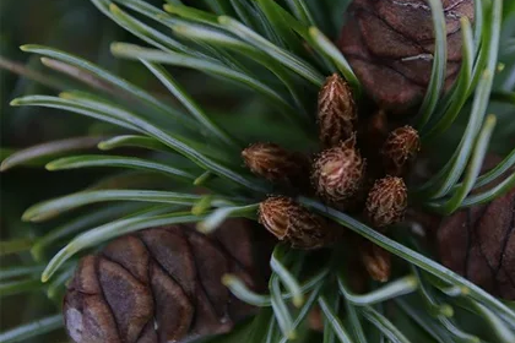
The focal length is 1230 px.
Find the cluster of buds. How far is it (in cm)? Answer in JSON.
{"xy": [339, 178], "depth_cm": 20.9}
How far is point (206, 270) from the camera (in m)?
0.22
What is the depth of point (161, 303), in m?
0.21
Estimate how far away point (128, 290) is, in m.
0.21
